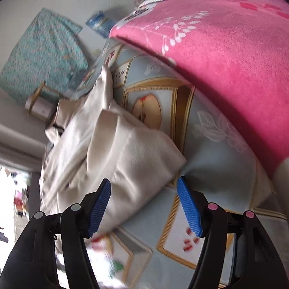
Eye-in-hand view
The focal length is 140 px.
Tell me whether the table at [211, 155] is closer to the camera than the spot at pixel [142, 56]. Yes.
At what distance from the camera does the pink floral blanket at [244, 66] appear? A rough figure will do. 94 mm.
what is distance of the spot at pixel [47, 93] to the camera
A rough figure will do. 1480 mm.
